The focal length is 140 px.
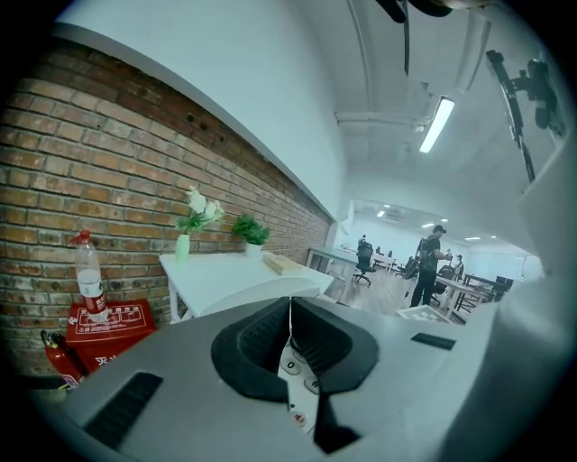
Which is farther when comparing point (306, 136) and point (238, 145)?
point (306, 136)

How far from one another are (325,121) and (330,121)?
8.26 inches

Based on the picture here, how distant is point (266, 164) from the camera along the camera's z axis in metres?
0.938

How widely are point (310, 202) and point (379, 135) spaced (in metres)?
1.994

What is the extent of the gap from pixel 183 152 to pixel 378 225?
6.042 metres

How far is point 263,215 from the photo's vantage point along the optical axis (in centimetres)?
105.4

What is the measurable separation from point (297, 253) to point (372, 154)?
297.7 centimetres

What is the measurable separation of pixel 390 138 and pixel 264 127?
104.03 inches

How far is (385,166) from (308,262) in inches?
112.60

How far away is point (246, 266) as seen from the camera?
69.0cm

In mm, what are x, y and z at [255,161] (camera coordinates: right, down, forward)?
(-223, -465, 847)

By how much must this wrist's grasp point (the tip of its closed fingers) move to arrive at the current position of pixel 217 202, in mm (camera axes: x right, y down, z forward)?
(-318, -173, 440)

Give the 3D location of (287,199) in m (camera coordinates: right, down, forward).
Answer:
(-0.016, -0.292, 1.297)

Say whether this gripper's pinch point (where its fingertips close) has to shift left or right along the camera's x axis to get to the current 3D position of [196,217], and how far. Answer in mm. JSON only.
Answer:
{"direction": "left", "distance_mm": 374}

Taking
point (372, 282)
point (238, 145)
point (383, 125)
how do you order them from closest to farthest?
point (238, 145) → point (383, 125) → point (372, 282)

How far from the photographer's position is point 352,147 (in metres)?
2.599

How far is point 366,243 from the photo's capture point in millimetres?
3476

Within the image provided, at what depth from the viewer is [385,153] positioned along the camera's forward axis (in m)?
2.486

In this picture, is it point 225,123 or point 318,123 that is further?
point 318,123

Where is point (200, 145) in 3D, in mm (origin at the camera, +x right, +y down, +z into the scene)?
(-420, -402, 521)

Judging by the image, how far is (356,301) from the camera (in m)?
2.150

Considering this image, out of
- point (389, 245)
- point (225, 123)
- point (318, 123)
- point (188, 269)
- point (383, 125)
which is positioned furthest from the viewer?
point (389, 245)

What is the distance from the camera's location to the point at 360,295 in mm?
2438

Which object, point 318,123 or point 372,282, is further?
point 372,282

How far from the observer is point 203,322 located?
6.5 cm

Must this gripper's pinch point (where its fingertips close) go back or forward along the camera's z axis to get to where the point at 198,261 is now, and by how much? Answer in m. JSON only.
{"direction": "forward", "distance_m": 0.454}

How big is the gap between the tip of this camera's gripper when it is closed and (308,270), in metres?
0.825
